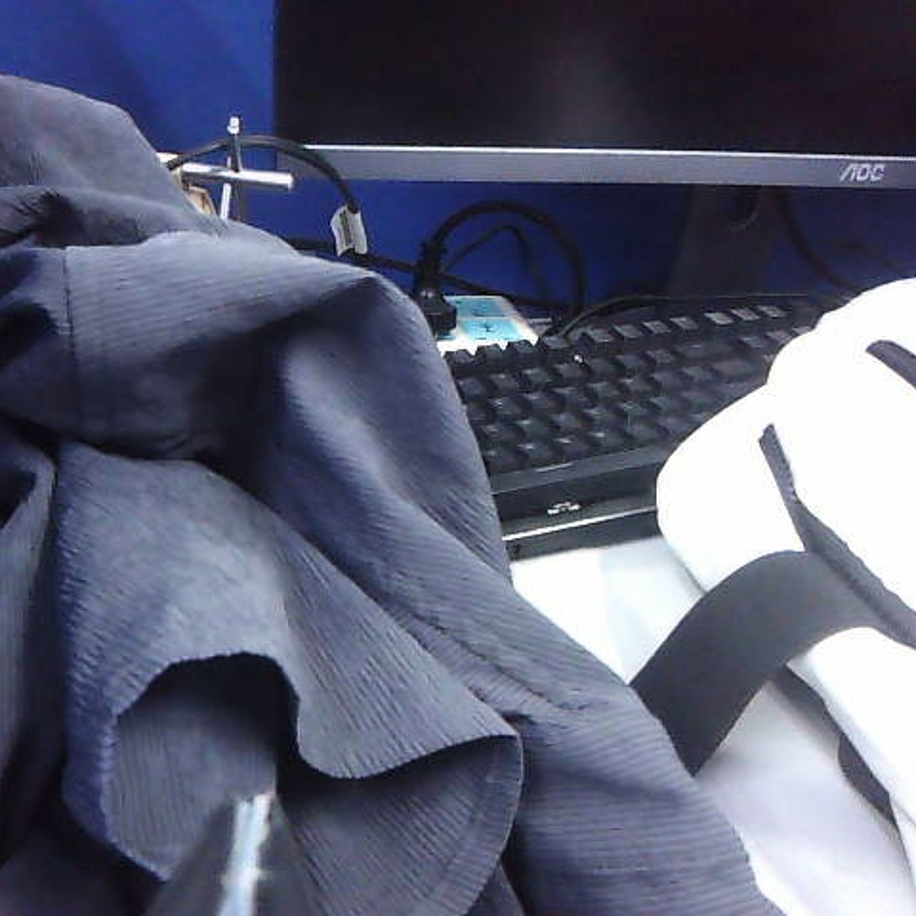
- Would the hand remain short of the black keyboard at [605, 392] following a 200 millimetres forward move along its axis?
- Yes.
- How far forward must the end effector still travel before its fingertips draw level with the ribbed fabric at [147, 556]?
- 9 centimetres.
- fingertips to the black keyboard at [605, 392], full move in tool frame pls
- Right: 14 centimetres, then down: 10 centimetres, then forward: 33 centimetres.
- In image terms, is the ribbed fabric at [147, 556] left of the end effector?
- Yes.
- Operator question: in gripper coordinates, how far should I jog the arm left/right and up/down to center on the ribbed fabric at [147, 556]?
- Left: 3 centimetres, then down: 3 centimetres.
